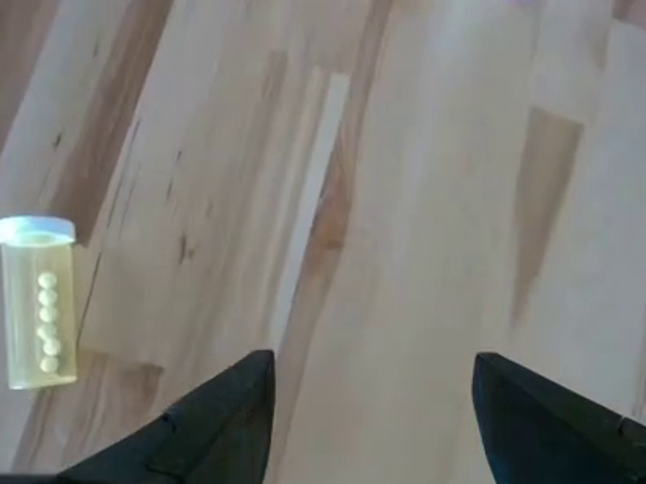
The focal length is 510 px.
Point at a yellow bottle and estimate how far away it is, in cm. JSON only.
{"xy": [35, 238], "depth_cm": 19.4}
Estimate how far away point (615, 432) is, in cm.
7.0
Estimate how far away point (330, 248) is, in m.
0.226
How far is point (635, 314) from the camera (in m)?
0.255
